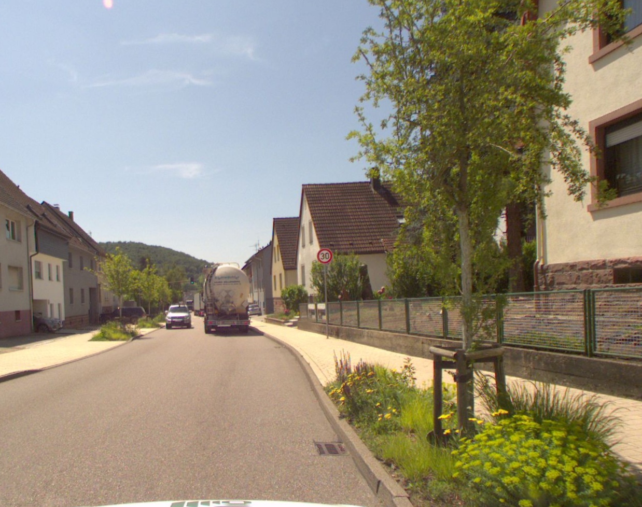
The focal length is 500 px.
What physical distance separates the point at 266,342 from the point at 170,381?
34.2 ft

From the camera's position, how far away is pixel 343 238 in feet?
107

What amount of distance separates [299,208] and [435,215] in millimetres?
32277

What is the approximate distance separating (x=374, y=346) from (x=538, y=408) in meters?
11.0

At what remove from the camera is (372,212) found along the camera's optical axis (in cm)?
3471

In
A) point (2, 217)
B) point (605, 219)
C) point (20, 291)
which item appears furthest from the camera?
point (20, 291)

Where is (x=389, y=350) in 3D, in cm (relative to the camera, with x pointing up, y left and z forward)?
(-262, -169, 1424)

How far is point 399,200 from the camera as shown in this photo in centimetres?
529

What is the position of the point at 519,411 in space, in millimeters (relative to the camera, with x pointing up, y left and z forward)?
(-1163, -1391, 4022)

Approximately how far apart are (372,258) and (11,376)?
24.9 m

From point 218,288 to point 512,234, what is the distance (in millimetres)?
13422

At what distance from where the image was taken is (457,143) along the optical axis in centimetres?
430

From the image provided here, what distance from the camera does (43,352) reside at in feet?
50.4

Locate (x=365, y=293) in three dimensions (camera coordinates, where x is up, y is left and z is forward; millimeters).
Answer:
(-2105, -2003, 27118)

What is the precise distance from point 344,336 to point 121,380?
33.4 ft

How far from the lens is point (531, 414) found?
444 cm

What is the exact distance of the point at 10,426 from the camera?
566 centimetres

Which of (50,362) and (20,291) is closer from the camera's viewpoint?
(50,362)

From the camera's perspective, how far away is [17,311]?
82.8 feet

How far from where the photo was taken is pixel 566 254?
12.2 m

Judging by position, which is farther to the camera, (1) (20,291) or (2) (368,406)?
(1) (20,291)

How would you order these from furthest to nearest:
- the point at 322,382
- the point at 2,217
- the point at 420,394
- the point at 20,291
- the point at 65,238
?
the point at 65,238 → the point at 20,291 → the point at 2,217 → the point at 322,382 → the point at 420,394

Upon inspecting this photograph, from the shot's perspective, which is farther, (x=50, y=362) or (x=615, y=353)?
(x=50, y=362)
